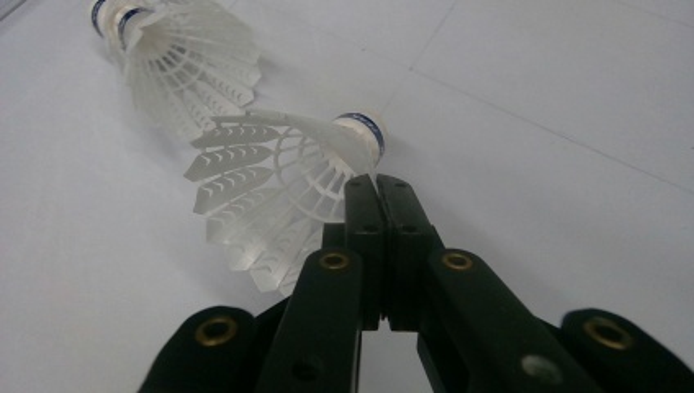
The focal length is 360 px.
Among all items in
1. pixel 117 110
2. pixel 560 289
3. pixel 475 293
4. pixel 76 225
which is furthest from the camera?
pixel 117 110

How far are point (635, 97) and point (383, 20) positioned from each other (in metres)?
0.143

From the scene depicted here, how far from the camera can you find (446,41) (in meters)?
0.204

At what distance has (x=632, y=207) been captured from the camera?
0.165 meters

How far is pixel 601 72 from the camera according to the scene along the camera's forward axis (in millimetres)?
192

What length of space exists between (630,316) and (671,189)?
67 millimetres

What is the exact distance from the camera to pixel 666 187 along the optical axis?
168mm

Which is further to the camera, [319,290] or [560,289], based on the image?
[560,289]

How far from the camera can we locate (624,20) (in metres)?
0.205

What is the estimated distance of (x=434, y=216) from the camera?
0.167m

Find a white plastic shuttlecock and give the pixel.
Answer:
(282,192)

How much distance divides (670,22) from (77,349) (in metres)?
0.349

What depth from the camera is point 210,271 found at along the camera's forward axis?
0.162m

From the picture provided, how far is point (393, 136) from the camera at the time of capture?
7.21 inches

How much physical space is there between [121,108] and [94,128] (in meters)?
0.018

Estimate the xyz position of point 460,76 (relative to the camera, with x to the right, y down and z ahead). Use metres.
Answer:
(0.063, -0.066, 0.195)

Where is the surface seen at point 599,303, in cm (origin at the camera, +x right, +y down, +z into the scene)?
(10.8, 4.6, 15.0)
